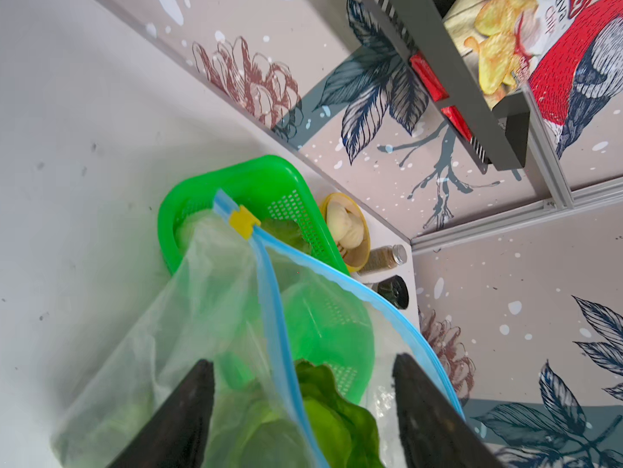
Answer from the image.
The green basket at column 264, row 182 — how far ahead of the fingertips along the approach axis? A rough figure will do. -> Around 40 centimetres forward.
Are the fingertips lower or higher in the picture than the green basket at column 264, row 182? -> In the picture, the fingertips appear lower than the green basket at column 264, row 182.
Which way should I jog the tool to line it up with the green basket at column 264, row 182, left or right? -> From what I can see, left.
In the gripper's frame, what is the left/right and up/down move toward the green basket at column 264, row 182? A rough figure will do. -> It's 6 centimetres left and 10 centimetres down.
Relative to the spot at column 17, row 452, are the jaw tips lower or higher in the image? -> In the image, the jaw tips appear higher than the spot at column 17, row 452.
